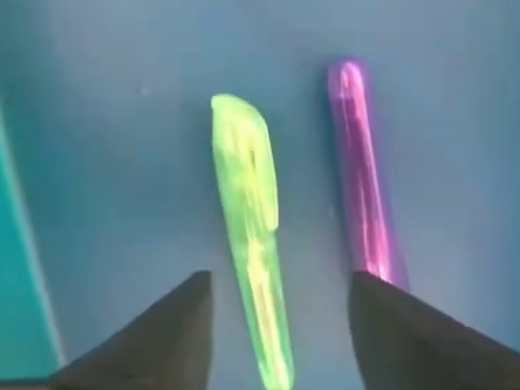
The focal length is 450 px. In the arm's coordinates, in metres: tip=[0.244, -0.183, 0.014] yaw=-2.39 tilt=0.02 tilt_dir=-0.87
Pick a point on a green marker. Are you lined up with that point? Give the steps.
Green marker: at (254, 232)
Going straight down, the gripper lands at: (278, 257)
Offset right in the picture ≈ -0.007 m
Offset up in the picture ≈ 0.009 m
Picture right, in the arm's axes = (cos(yaw), sin(yaw)) = (cos(-2.39), sin(-2.39)) = (-0.731, -0.683)
Picture up, in the arm's axes = (-sin(yaw), cos(yaw)) = (0.683, -0.731)
Move = offset right · picture right + offset up · picture up = -0.007 · (-0.731, -0.683) + 0.009 · (0.683, -0.731) = (0.011, -0.002) m
Goal = tip + move = (0.244, -0.183) + (0.011, -0.002) = (0.255, -0.185) m
Length of the move = √(0.011² + (-0.002)²) = 0.011 m
Lined up (within 0.02 m)? 0.011 < 0.02, so yes
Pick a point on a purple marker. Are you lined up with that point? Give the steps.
Purple marker: at (361, 190)
Going straight down, the gripper lands at: (278, 257)
Offset right in the picture ≈ 0.023 m
Offset up in the picture ≈ 0.020 m
Picture right, in the arm's axes = (cos(yaw), sin(yaw)) = (cos(-2.39), sin(-2.39)) = (-0.731, -0.683)
Picture up, in the arm's axes = (-sin(yaw), cos(yaw)) = (0.683, -0.731)
Move = offset right · picture right + offset up · picture up = 0.023 · (-0.731, -0.683) + 0.020 · (0.683, -0.731) = (-0.003, -0.030) m
Goal = tip + move = (0.244, -0.183) + (-0.003, -0.030) = (0.241, -0.213) m
Length of the move = √((-0.003)² + (-0.030)²) = 0.030 m
Lined up (within 0.02 m)? 0.030 ≥ 0.02, so no
